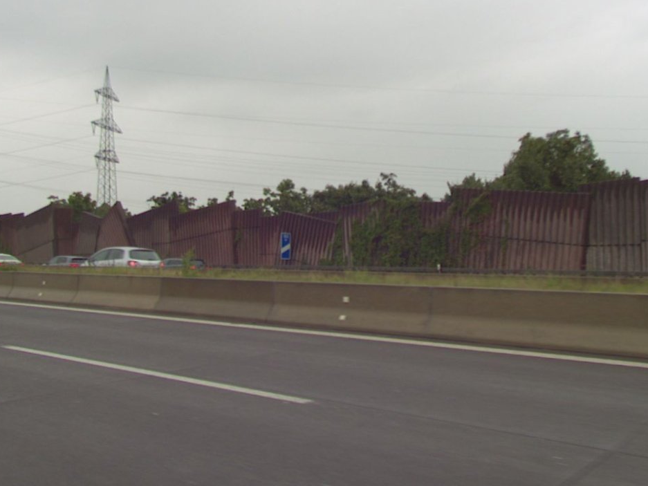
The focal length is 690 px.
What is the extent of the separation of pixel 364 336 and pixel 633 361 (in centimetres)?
414

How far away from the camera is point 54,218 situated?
58.4 meters

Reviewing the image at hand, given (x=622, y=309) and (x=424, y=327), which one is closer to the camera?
(x=622, y=309)

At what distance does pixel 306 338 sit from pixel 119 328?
3.80 meters

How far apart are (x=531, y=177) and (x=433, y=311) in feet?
93.1

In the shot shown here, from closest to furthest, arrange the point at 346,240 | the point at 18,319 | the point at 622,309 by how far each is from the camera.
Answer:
the point at 622,309, the point at 18,319, the point at 346,240

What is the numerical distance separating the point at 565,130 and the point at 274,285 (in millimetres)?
32958

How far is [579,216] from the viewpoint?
101ft

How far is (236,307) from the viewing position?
14.0 meters

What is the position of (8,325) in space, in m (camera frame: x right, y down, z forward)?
(-6.15, 1.58, 13.19)

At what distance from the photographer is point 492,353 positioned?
9481 mm

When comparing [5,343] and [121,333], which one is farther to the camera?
[121,333]

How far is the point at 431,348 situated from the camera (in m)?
9.97

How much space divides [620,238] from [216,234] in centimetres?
2499

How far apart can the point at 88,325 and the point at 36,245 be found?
2016 inches

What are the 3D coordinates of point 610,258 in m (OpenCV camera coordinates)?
(12.24, 0.63, 30.22)

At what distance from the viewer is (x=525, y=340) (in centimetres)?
1014

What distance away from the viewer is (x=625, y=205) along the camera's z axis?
98.1 ft

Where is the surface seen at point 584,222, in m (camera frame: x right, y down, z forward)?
(11.33, -0.85, 30.72)

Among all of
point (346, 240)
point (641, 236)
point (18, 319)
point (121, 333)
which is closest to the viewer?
point (121, 333)

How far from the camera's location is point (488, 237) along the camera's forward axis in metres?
33.5

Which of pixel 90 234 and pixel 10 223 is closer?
pixel 90 234

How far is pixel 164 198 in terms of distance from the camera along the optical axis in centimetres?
5814
